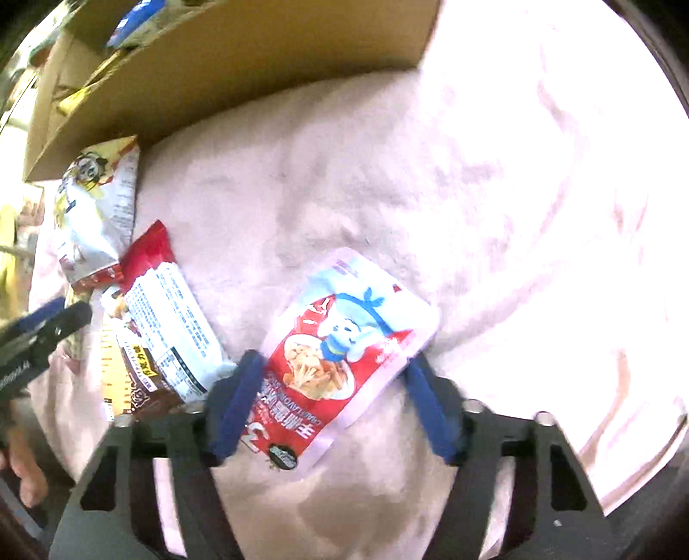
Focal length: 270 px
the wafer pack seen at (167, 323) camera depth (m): 0.11
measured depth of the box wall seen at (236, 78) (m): 0.10
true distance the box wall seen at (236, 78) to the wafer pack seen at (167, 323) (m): 0.13
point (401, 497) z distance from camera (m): 0.09
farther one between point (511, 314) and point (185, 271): point (185, 271)
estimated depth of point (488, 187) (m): 0.09
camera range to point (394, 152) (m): 0.11
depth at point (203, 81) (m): 0.09
